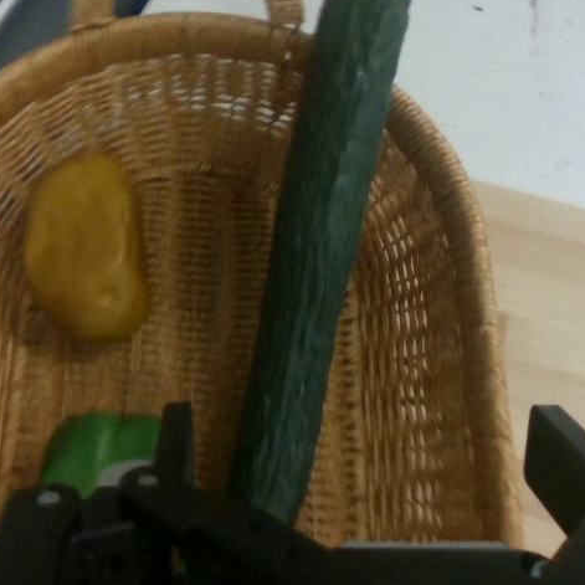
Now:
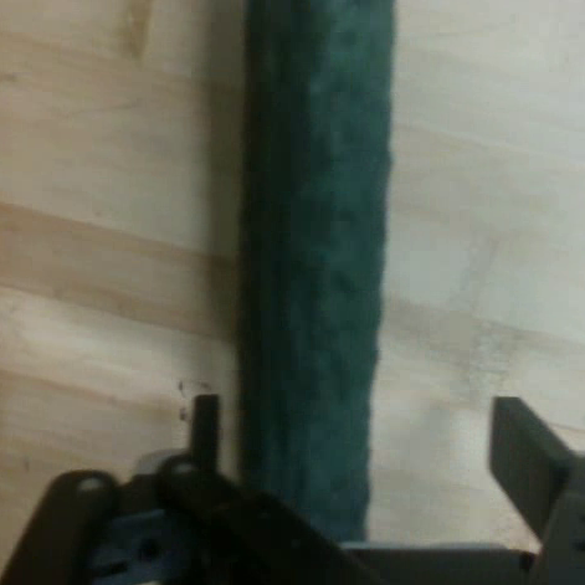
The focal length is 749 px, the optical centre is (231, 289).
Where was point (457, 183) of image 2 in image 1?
out of view
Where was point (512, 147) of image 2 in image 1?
out of view
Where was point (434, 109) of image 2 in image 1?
out of view
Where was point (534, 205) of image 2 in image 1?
out of view
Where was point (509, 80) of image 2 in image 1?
out of view
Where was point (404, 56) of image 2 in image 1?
out of view
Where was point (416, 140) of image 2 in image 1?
out of view
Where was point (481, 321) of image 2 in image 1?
out of view
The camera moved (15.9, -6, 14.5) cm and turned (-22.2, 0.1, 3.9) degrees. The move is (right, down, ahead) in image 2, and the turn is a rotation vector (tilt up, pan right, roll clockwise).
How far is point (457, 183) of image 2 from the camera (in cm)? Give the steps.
In image 1: out of view, so can't triangulate
Depth by eye ≈ 21.6 cm
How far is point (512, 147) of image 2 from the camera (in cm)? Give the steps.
In image 1: out of view, so can't triangulate
Depth by eye ≈ 21.5 cm
